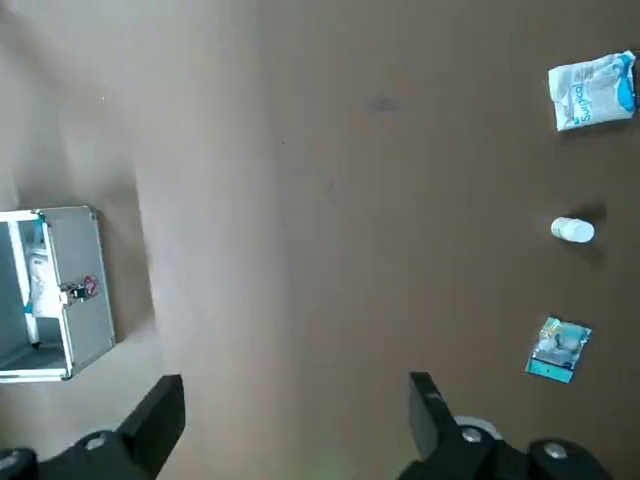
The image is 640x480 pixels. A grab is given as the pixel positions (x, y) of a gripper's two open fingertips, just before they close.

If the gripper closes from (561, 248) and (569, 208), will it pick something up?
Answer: Yes

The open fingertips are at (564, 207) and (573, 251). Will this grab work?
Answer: Yes

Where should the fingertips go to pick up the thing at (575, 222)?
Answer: [[564, 245], [576, 211]]

